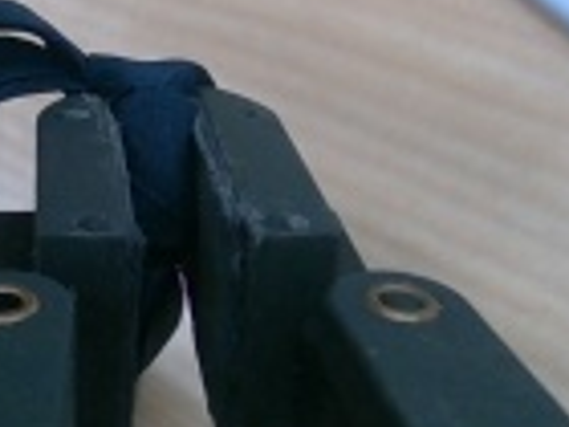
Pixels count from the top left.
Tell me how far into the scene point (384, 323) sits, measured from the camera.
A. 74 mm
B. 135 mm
A.
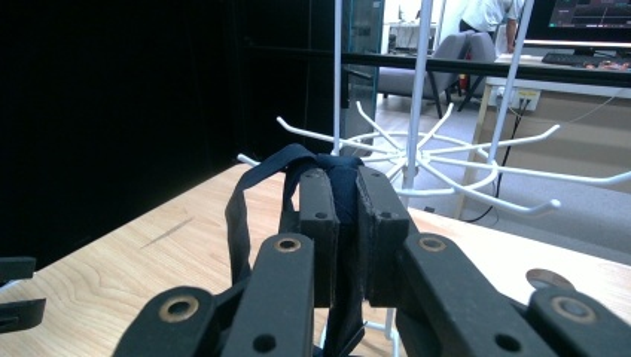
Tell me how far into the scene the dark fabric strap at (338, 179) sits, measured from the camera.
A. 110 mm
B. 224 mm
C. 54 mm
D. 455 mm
A.
